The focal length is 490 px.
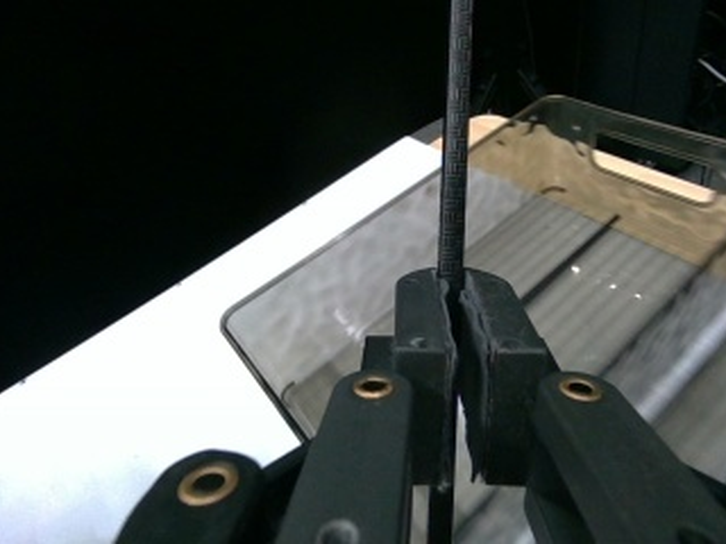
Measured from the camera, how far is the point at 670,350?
0.771 ft

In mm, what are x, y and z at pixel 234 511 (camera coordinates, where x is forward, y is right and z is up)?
(53, -13, -25)

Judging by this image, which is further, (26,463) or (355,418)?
(26,463)

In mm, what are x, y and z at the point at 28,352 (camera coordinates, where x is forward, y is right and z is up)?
(543, -351, -85)

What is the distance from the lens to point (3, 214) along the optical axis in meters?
0.48

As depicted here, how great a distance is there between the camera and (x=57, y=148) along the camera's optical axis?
0.48 m

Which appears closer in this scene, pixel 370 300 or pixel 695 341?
pixel 695 341

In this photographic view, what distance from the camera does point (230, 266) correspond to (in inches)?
16.07

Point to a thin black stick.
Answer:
(459, 137)

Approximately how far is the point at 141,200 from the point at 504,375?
536 millimetres

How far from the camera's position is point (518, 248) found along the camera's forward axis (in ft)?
1.10

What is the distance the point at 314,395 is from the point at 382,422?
246mm

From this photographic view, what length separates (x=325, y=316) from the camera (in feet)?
0.97

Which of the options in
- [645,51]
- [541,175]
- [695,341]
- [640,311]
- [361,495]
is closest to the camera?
[361,495]

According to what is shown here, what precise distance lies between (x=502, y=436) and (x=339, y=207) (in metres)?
0.36

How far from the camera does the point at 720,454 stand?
8.38 inches

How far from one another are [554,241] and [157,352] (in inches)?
11.42

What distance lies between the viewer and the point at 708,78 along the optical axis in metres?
1.16
